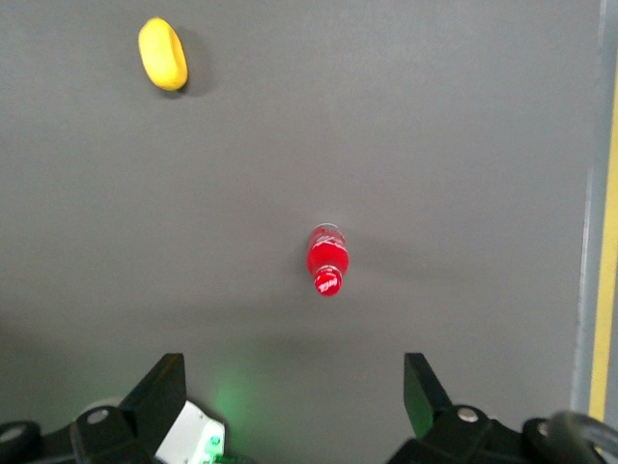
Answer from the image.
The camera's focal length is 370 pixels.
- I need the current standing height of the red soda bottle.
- Around 19.7 centimetres.
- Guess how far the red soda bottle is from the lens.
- Around 41.2 centimetres.
